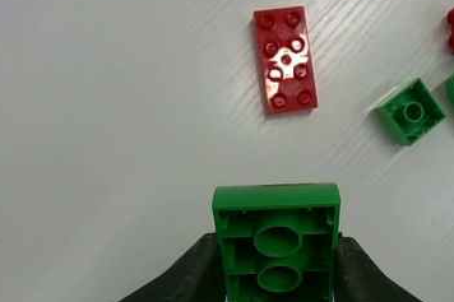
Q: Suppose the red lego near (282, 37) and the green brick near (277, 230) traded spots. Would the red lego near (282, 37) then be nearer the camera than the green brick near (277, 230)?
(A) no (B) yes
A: B
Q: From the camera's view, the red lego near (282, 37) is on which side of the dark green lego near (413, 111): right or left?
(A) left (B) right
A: A
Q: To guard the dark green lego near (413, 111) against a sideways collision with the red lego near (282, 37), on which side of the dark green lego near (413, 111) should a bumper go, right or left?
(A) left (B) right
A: A
